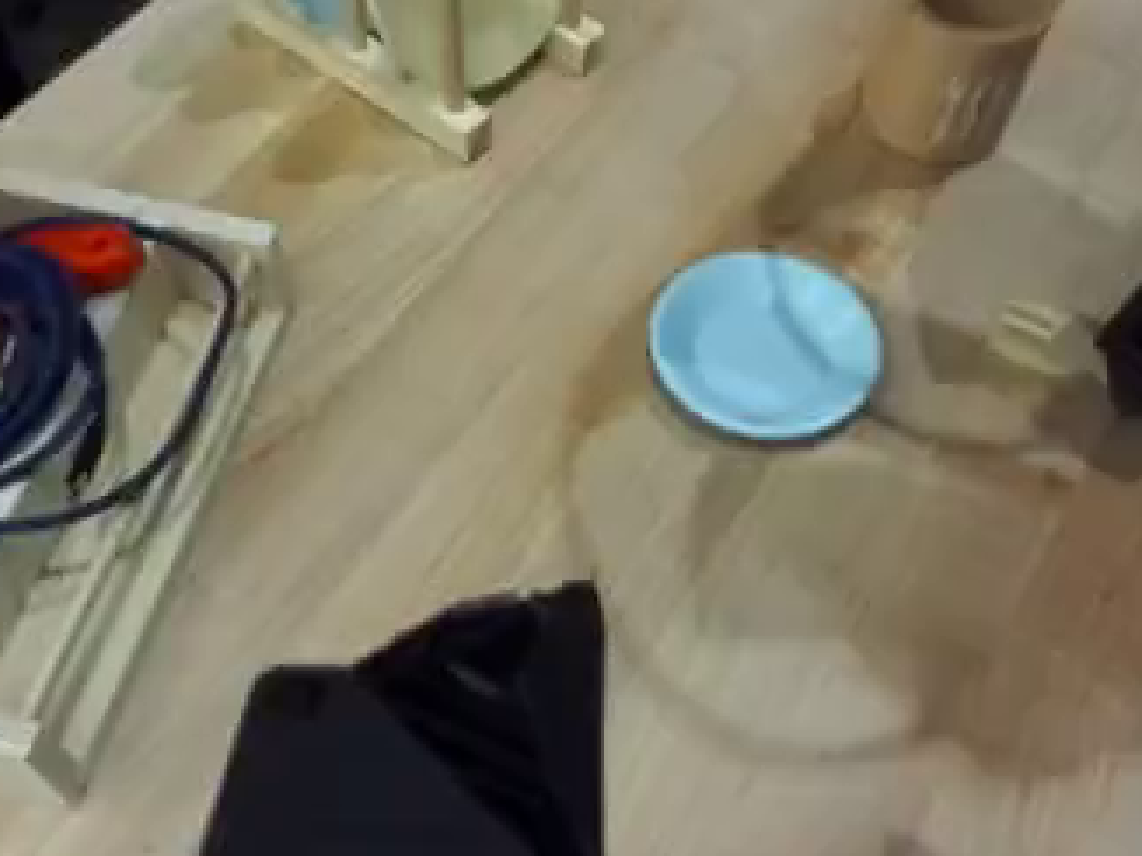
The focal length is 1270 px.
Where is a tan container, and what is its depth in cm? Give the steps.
Position in the image: (948, 75)
Edge pixels: (899, 26), (1021, 87)
Size in pixels = √((1021 - 899)² + (87 - 26)²) = 136 px
Actual size ≈ 5.2 cm
Distance = focal length · actual size / size in pixels = 1270 · 5.2 / 136 = 48.6 cm
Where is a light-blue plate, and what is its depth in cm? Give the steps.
Position in the image: (763, 323)
Edge pixels: (651, 345), (881, 345)
Size in pixels = 881 - 651 = 230 px
Actual size ≈ 7.9 cm
Distance = focal length · actual size / size in pixels = 1270 · 7.9 / 230 = 43.6 cm
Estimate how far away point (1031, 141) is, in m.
0.51
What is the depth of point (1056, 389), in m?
0.45
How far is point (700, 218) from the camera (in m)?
0.48
